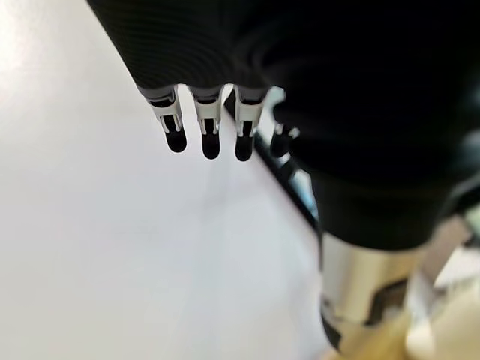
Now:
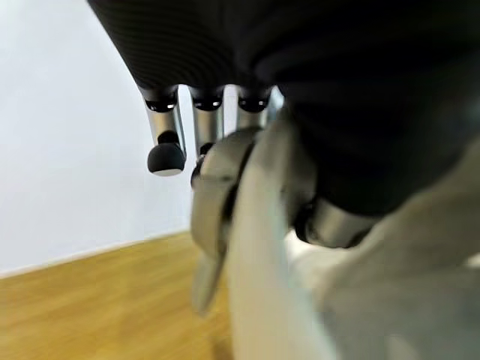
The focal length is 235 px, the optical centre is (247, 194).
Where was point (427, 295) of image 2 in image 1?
out of view
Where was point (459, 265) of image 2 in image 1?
out of view
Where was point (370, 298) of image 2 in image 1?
out of view
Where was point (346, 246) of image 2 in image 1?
on the gripper
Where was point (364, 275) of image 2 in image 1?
out of view
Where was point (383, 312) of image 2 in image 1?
out of view
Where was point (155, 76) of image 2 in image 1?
on the gripper
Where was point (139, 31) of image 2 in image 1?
on the gripper
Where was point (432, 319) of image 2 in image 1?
out of view
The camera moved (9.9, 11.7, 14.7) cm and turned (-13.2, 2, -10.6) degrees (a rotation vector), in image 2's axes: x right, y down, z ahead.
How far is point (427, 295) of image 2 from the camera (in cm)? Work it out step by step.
Match in image 1: out of view, so can't triangulate
Depth by eye ≈ 13.4 cm
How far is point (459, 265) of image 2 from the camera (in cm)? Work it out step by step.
Match in image 1: out of view, so can't triangulate
Depth by eye ≈ 14.0 cm
